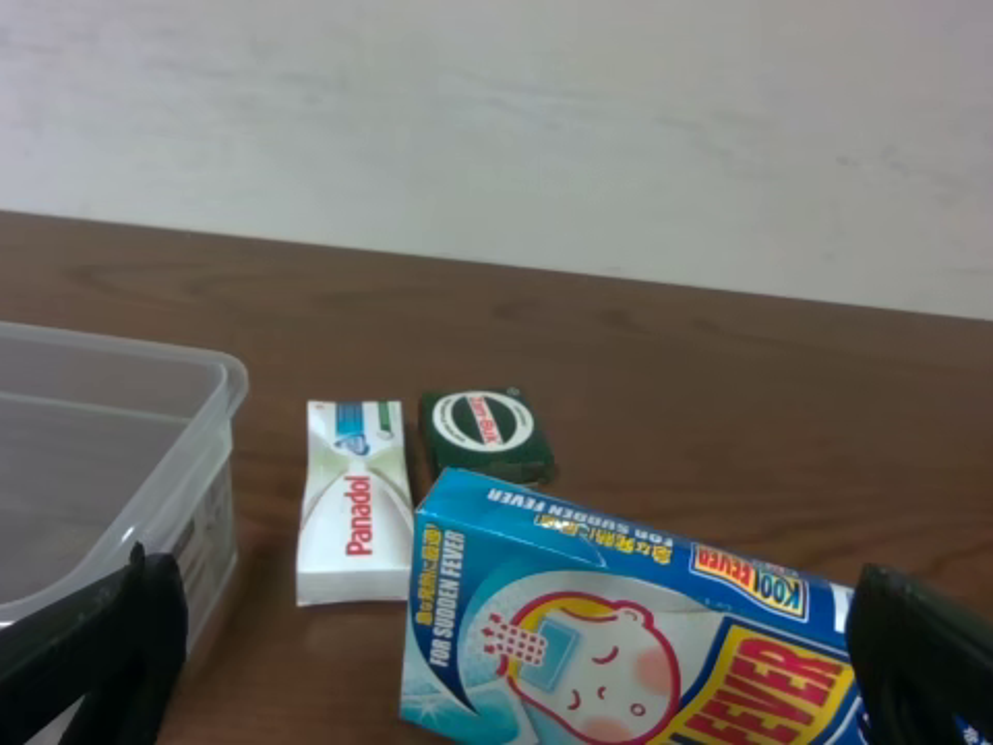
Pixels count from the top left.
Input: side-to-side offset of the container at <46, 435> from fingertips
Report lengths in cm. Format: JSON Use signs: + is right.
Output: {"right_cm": -20.6}
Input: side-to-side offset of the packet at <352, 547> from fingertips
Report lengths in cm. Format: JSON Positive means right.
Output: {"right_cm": -6.9}
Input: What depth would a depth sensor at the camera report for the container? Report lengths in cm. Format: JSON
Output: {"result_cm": 29.0}
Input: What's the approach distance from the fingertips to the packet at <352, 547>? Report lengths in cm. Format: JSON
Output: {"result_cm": 15.2}
